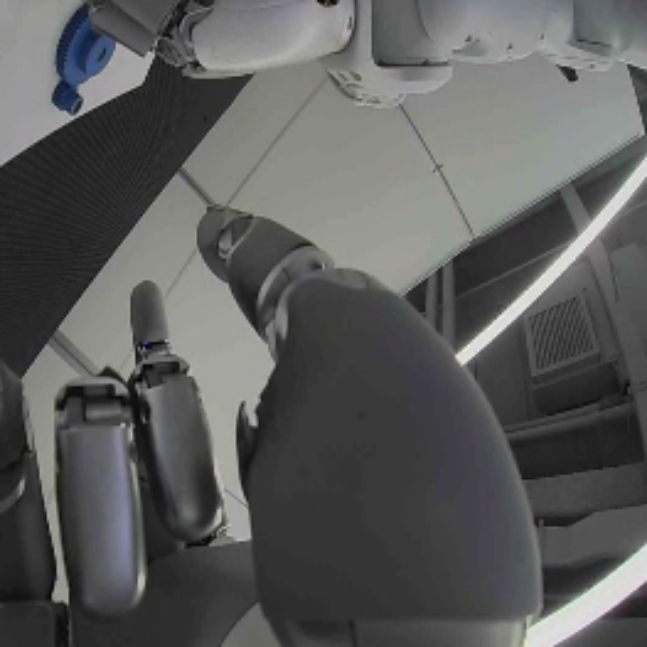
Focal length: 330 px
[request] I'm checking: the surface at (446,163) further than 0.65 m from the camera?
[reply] yes
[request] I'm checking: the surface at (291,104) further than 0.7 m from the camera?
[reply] yes
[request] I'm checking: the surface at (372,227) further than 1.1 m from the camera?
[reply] yes
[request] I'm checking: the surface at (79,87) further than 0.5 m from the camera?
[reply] no
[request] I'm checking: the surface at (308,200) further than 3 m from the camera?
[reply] no
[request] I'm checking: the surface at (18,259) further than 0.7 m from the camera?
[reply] no
